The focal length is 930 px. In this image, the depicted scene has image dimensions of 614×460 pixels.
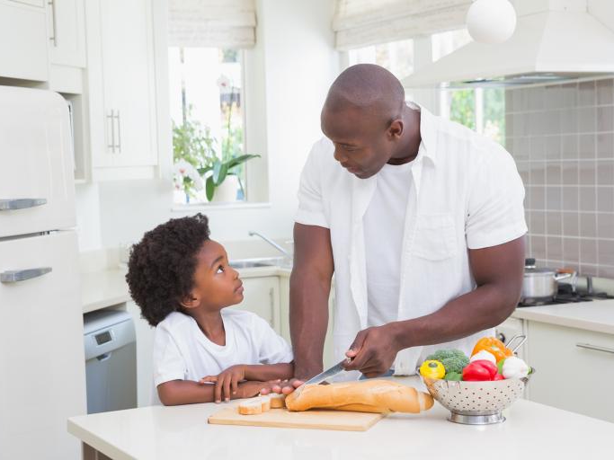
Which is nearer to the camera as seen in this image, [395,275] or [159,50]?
[395,275]

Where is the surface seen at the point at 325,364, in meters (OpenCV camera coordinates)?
(0.09, 0.61, 4.21)

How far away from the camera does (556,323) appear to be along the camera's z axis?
2994 millimetres

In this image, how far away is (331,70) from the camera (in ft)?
16.4

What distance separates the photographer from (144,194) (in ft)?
14.8

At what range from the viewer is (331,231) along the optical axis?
2.01 metres

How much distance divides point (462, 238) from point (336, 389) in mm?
450

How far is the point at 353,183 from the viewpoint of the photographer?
1972 millimetres

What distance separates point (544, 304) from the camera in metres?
3.28

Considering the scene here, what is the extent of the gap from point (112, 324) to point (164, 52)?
4.79 ft

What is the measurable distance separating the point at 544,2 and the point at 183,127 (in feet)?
7.13

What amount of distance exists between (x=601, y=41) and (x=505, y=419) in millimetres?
1970

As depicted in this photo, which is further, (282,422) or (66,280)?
(66,280)

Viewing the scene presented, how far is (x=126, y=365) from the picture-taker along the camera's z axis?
138 inches

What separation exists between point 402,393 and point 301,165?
3345 mm

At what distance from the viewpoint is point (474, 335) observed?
6.49ft

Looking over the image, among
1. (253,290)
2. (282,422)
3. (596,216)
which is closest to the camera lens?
(282,422)

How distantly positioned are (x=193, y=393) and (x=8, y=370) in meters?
1.09

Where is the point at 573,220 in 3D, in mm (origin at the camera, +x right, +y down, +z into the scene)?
(1045, -37, 3629)

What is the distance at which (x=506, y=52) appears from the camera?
123 inches

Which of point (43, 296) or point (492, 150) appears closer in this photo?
point (492, 150)

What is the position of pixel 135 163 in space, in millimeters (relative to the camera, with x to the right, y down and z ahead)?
(-768, -299, 4159)

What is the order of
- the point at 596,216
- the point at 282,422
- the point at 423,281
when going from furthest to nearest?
the point at 596,216, the point at 423,281, the point at 282,422
